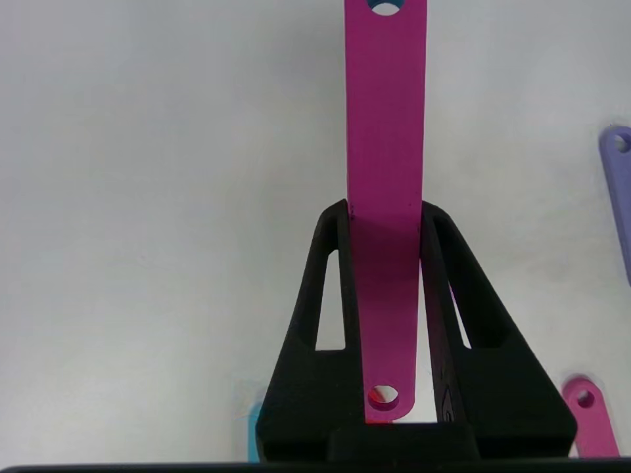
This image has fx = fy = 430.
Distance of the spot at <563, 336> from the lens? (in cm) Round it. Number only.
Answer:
21
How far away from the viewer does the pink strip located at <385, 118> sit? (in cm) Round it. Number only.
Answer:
11
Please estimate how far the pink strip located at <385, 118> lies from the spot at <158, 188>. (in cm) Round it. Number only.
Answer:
16
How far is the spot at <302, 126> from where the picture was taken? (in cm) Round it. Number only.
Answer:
22
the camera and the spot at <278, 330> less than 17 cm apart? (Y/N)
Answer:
N
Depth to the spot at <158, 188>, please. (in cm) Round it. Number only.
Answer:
23
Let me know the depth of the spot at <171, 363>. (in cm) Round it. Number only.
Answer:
23
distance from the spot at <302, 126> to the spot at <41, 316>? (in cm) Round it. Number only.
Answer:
17
